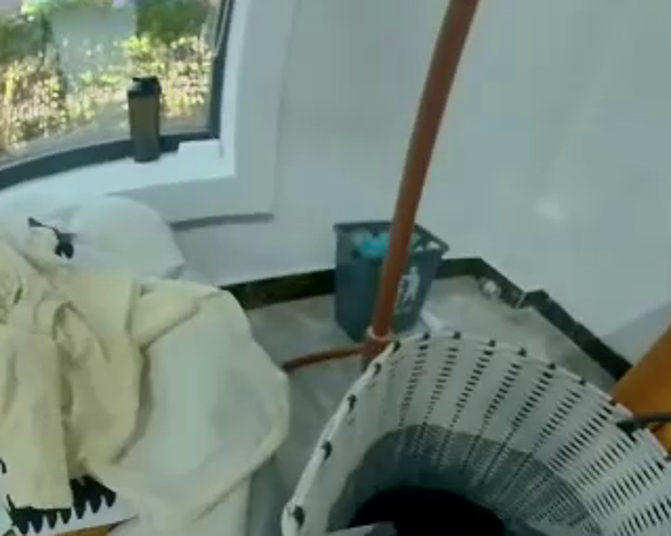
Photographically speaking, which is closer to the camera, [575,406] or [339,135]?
[575,406]

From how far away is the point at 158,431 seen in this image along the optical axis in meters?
0.312

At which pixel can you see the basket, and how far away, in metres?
(495,410), 0.319 metres

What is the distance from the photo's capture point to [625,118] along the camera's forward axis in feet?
2.511

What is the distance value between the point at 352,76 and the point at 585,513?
0.941 metres

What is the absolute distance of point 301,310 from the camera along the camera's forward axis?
3.265 feet

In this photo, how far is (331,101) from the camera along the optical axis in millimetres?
767

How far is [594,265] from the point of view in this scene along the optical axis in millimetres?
900

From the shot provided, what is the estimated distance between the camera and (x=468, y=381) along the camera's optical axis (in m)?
0.327

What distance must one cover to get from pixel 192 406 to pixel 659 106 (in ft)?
4.410

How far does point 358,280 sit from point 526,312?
0.787 m

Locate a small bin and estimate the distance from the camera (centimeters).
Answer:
(360,284), 76.8 centimeters

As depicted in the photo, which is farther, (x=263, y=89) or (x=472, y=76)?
(x=472, y=76)

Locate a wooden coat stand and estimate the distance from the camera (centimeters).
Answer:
[442,83], 36.2 centimeters

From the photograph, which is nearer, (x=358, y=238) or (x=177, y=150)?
(x=358, y=238)

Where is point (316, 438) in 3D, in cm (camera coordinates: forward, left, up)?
(64.5, 5.9, -36.4)

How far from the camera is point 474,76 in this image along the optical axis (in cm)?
83.1

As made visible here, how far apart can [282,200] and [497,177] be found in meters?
0.730

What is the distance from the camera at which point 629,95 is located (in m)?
0.743

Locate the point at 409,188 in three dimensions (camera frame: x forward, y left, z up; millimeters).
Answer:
(430, -93, 109)
